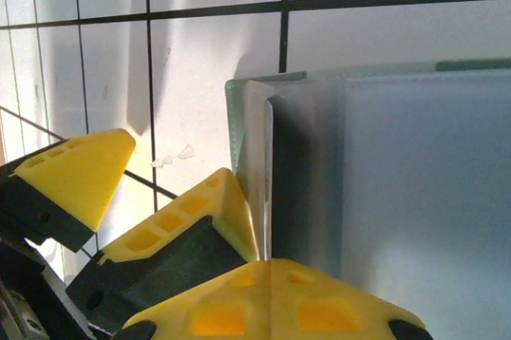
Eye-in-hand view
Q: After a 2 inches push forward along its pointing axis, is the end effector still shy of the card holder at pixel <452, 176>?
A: no
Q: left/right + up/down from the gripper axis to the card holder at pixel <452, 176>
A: You'd go 1.9 inches to the right and 0.8 inches up.
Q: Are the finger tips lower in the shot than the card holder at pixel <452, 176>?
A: Yes.
